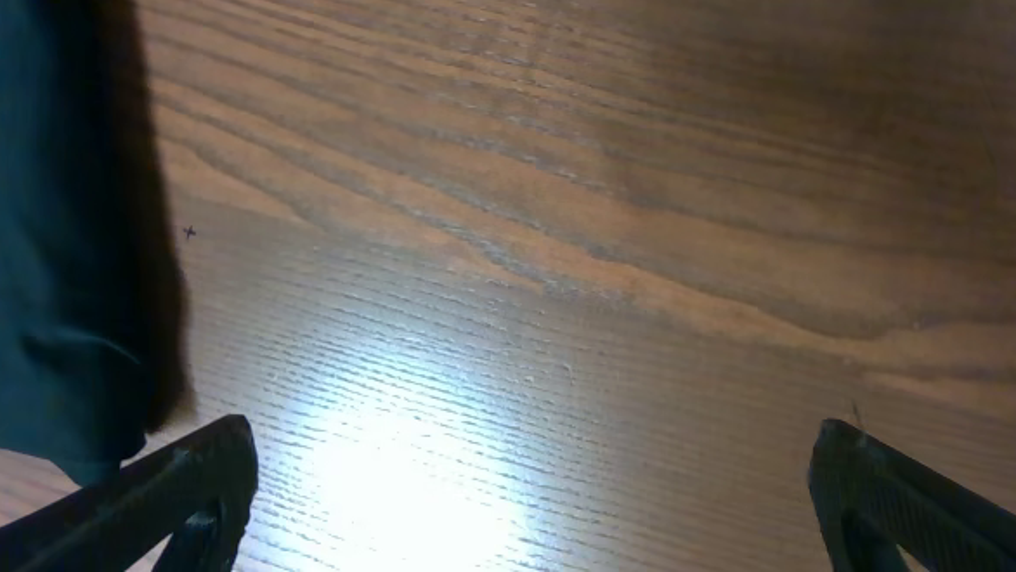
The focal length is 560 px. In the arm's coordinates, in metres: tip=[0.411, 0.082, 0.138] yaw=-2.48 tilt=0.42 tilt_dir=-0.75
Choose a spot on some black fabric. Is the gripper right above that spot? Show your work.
Black fabric: pixel (68, 390)
Going straight down, the gripper lands at: (556, 334)
Offset right in the picture: about -0.213 m
Offset up in the picture: about -0.027 m
Picture right, in the arm's axes = (cos(yaw), sin(yaw)) = (cos(-2.48), sin(-2.48)) = (-0.789, -0.614)
Picture up, in the arm's axes = (-sin(yaw), cos(yaw)) = (0.614, -0.789)
Move = offset right * picture right + offset up * picture up = -0.213 * (-0.789, -0.614) + (-0.027) * (0.614, -0.789) = (0.151, 0.152) m
New position = tip + move = (0.411, 0.082) + (0.151, 0.152) = (0.562, 0.234) m
Distance to move = sqrt(0.151^2 + 0.152^2) = 0.214 m
Lined up (within 0.02 m)? 0.214 >= 0.02, so no
